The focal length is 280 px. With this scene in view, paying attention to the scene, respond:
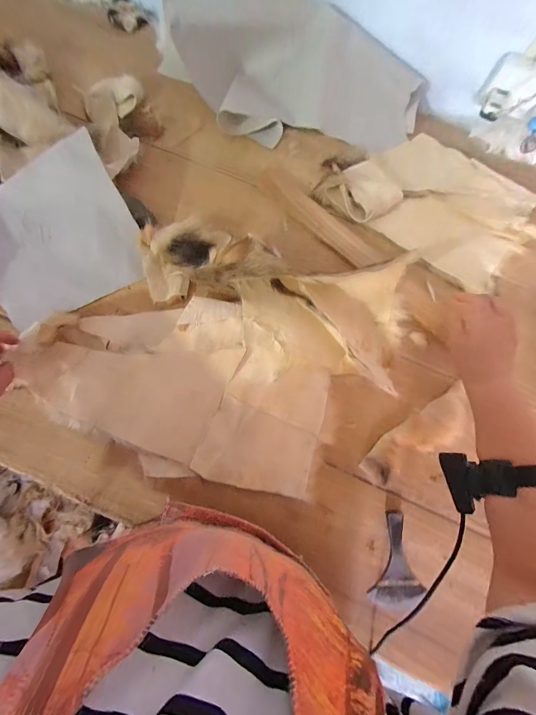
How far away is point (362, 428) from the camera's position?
45.3 cm

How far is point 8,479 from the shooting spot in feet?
3.761

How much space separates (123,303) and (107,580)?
0.405m

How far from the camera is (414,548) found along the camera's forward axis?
0.419 metres

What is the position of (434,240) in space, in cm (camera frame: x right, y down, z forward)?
(30.3, -21.2, 50.9)

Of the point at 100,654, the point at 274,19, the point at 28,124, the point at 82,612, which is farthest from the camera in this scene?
the point at 274,19

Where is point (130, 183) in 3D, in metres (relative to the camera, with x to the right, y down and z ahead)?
(-0.248, -0.313, 0.502)

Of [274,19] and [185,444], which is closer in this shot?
[185,444]

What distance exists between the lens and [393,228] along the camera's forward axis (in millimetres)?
519

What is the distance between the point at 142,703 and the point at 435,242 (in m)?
0.656

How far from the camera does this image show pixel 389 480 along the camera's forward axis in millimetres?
428

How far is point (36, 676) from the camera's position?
161 millimetres

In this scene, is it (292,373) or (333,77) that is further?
(333,77)

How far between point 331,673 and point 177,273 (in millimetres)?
514

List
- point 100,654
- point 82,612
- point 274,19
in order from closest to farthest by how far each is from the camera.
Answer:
point 100,654
point 82,612
point 274,19

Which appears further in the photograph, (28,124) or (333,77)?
(333,77)

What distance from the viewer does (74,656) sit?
0.173 m

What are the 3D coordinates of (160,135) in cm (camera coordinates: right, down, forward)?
(-20.9, -43.1, 54.4)

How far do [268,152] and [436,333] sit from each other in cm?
47.2

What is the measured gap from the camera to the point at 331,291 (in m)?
0.483

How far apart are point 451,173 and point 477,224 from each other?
0.115 metres

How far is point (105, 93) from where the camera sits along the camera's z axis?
0.544m

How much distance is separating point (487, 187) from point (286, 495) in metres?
0.670
